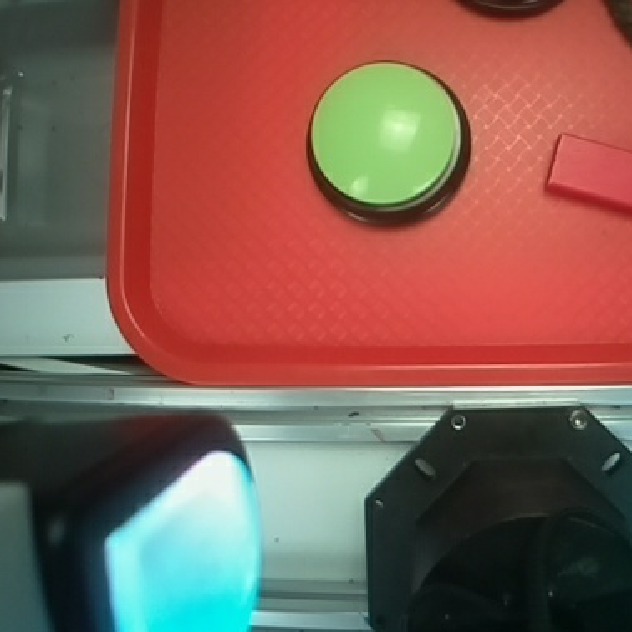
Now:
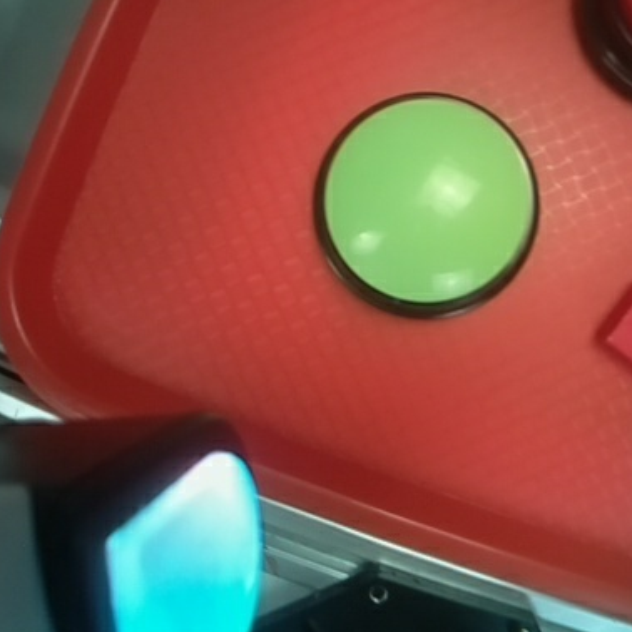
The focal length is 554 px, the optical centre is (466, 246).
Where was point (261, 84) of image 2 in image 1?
[246, 111]
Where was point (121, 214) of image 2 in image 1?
[185, 237]
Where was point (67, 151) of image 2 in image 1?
[134, 205]
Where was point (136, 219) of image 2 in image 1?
[197, 236]
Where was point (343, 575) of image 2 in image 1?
[432, 423]
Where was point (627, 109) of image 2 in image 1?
[502, 25]
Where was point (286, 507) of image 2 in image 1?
[372, 389]
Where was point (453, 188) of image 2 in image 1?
[402, 123]
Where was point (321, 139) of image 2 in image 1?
[301, 131]
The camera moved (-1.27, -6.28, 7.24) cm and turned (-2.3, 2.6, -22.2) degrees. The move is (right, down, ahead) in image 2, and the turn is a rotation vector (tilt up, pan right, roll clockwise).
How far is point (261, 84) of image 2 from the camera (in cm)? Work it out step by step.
In image 1: (246, 111)
Lens distortion: small
Without the rotation = (246, 111) rotated by (2.3, -2.6, 22.2) degrees = (288, 5)
Disparity in y = 5 - 84 = -79 px
Pixels from centre = 5 - 246 = -241 px
Depth = (focal length · move down - pixels from centre · move ahead) / disparity = (554 · (-6.28) - (-241) · 7.24) / (-79) = (-3479.12 - (-1744.84)) / (-79) = -1734.28 / (-79) = 22.0 cm
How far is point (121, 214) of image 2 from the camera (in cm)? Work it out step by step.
In image 1: (185, 237)
Lens distortion: too large to triangulate
Depth ≈ 21.1 cm
